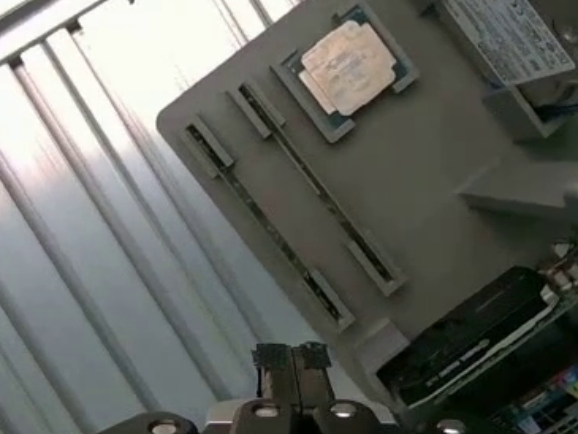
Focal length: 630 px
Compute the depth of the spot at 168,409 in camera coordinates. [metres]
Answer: 0.378 metres.
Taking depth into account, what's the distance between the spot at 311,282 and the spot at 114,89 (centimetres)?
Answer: 16.1 centimetres.
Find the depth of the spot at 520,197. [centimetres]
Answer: 29.6 centimetres.
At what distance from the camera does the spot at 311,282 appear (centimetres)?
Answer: 35.3 centimetres.
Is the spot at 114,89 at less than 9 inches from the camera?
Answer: No.
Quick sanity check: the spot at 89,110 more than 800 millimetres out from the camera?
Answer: No.
